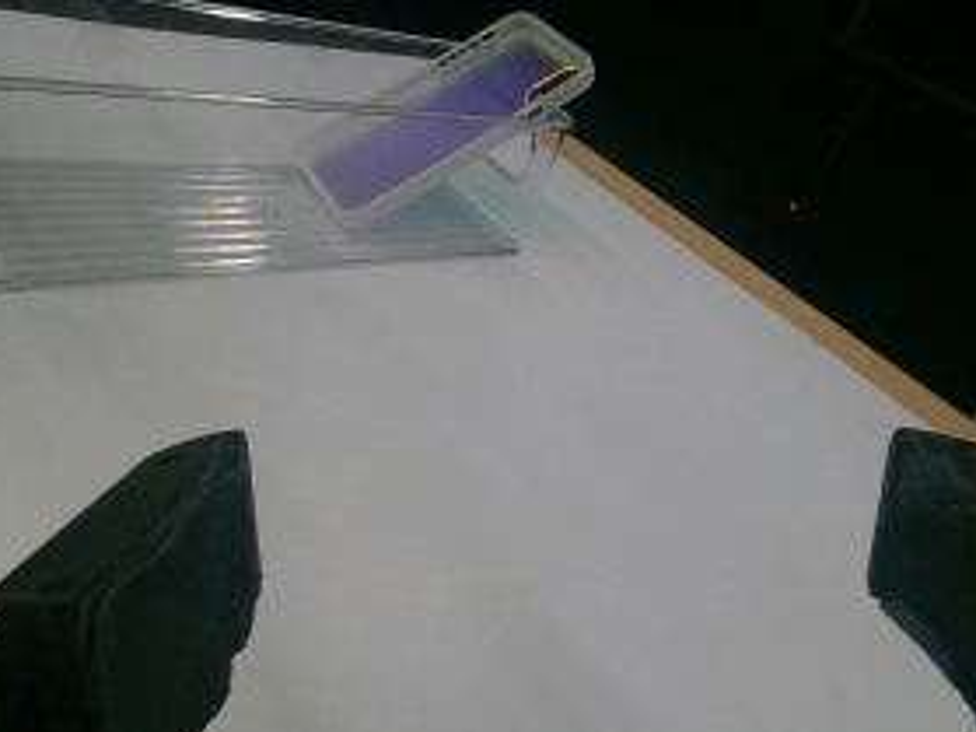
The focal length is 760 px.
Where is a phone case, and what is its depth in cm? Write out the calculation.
Position in the image: (369, 159)
Opposite edges: (319, 190), (568, 41)
Span in pixels = sqrt((568 - 319)**2 + (190 - 41)**2) = 290 px
Real span ~ 14.6 cm
Depth = focal length * real span / span in pixels = 760 * 14.6 / 290 = 38.3 cm
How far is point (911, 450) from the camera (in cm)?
8.8
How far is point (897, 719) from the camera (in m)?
0.239
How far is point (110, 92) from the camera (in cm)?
24.3
